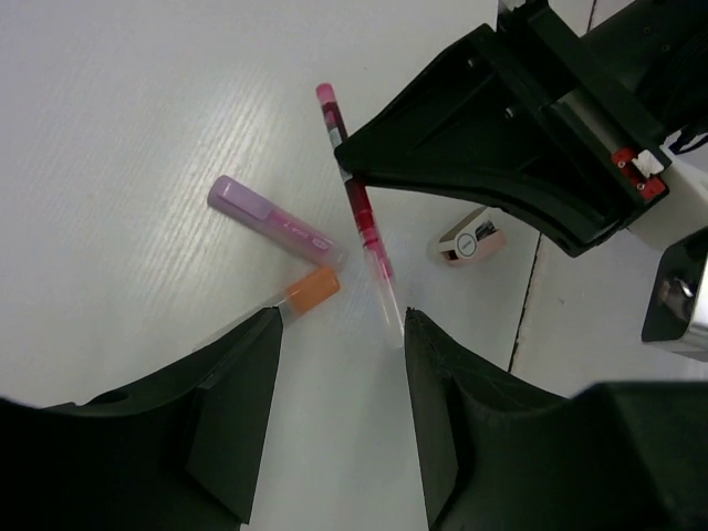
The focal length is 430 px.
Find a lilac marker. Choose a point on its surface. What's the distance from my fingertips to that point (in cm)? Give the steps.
Where the fingertips would meet: at (338, 320), depth ≈ 14.9 cm
Lilac marker: at (235, 199), depth ≈ 31.9 cm
Ahead = object depth - fingertip depth = 31.9 - 14.9 = 17.0 cm
Right of the fingertips ≈ -8.4 cm
Down from the fingertips ≈ -6.7 cm
Distance = √(ahead² + right² + down²) = √(17.0² + (-8.4)² + (-6.7)²) = 20.1 cm
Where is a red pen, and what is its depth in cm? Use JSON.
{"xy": [374, 251], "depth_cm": 19.9}
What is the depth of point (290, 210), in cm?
35.0
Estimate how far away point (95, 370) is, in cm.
28.5
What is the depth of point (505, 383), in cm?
8.3
